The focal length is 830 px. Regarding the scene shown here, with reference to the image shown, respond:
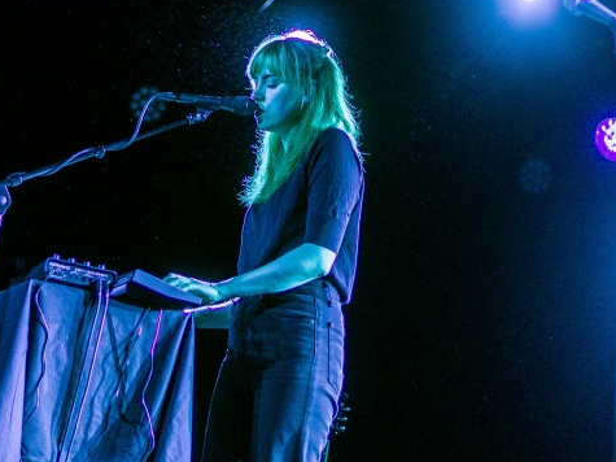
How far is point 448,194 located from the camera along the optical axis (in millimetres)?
7778

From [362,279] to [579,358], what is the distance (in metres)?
2.03

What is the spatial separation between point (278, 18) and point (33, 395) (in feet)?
15.9

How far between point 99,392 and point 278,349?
1.71 ft

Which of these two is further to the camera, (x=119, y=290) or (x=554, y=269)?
(x=554, y=269)

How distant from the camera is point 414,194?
25.4 feet

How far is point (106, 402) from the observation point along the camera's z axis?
2336 millimetres

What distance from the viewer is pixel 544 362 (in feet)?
24.3

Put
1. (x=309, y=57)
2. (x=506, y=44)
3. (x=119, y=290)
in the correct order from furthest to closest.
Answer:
(x=506, y=44) → (x=309, y=57) → (x=119, y=290)

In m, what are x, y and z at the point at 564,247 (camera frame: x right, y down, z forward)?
(2.38, 0.15, 7.73)

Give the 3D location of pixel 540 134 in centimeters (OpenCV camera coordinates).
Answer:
(216, -90, 771)

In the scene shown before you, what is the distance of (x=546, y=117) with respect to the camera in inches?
303

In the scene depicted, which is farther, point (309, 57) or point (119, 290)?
point (309, 57)

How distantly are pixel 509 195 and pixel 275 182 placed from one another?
5452 millimetres

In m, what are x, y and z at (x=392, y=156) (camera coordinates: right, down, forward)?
(0.78, -0.69, 7.64)

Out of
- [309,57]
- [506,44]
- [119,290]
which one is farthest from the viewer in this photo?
[506,44]

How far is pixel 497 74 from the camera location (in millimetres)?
7375

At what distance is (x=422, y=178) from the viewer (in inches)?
305

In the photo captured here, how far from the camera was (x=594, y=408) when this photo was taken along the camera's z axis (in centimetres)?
720

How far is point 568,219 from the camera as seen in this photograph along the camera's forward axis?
7750 millimetres

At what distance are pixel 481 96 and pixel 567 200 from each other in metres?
1.28

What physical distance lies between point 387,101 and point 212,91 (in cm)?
169

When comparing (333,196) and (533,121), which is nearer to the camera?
(333,196)
